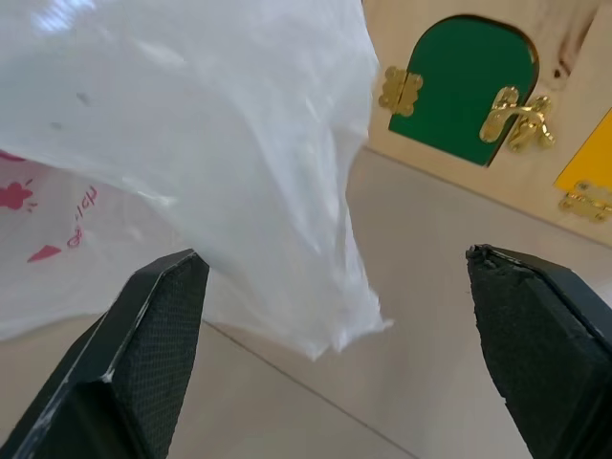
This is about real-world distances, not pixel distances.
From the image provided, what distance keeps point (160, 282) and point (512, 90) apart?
7.89 inches

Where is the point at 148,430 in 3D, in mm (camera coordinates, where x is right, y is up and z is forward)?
(-26, -35, 64)

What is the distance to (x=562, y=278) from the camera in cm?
7.2

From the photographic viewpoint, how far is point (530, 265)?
0.256ft

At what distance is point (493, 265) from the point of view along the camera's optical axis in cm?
9.0

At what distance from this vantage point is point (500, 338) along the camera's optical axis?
84mm

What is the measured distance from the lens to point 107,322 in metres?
0.07

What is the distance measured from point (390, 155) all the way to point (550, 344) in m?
0.19

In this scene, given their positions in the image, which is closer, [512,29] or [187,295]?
[187,295]

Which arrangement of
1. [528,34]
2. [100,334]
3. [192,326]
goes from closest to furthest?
1. [100,334]
2. [192,326]
3. [528,34]

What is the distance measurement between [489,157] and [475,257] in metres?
0.14

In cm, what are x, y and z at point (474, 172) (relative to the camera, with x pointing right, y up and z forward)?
(10.4, 3.4, 22.4)

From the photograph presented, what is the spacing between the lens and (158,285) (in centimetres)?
7.3

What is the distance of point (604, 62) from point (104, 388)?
0.23m

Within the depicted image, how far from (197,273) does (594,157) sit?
21.0 centimetres

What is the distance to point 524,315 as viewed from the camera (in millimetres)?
75

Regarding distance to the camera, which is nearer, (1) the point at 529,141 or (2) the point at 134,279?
(2) the point at 134,279

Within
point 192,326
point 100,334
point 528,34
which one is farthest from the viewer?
point 528,34

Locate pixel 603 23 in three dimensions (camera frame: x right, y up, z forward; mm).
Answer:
(137, 93, 168)

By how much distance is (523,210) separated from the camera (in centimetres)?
22.4

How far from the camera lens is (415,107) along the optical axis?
0.715ft

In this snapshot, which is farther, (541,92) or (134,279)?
(541,92)
